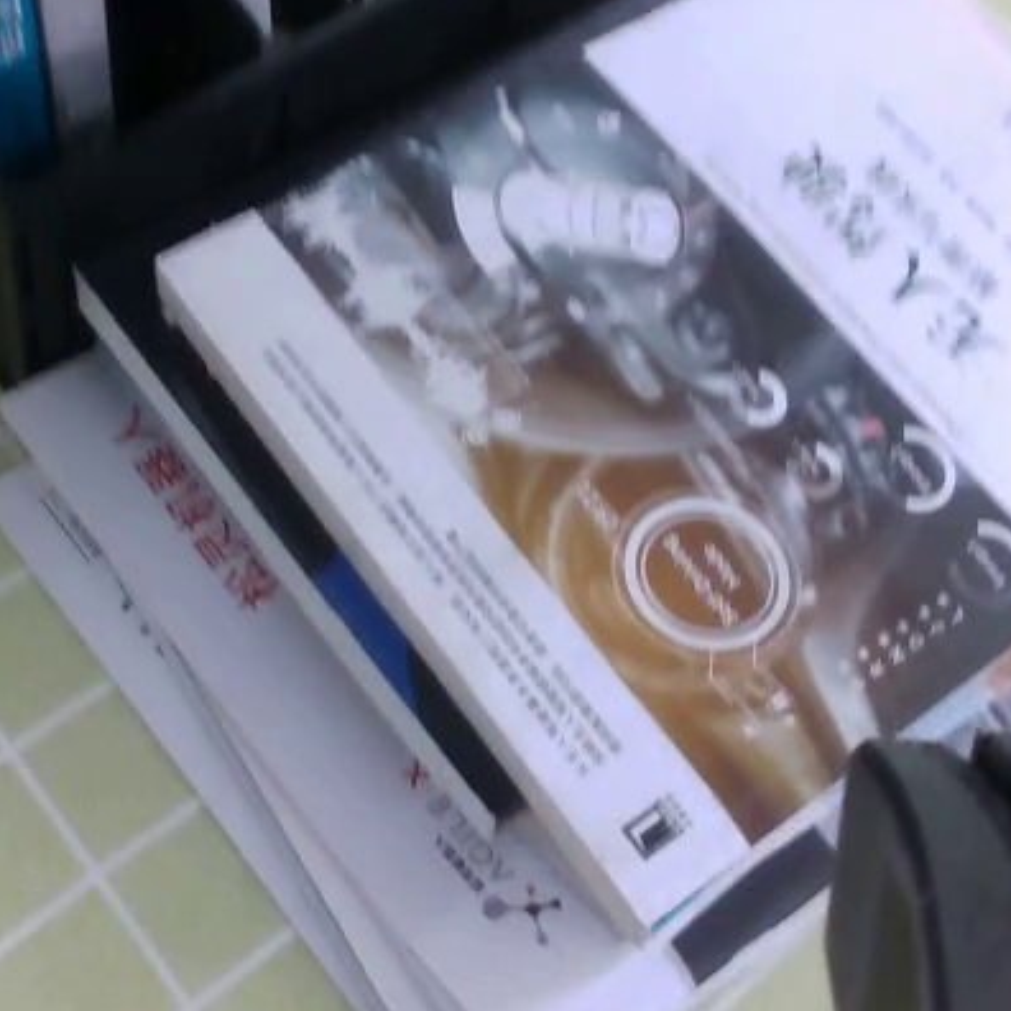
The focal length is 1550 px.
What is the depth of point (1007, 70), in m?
0.439
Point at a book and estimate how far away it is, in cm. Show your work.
Position in the image: (652, 353)
Edges: (520, 64), (970, 681)
Apparent span = √((970 − 520)² + (681 − 64)²) = 764 px
True span ≈ 20.0 cm
Depth = focal length × true span / apparent span = 1550 × 20.0 / 764 = 40.6 cm
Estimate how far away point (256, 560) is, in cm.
40.9
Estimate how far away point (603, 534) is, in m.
0.359
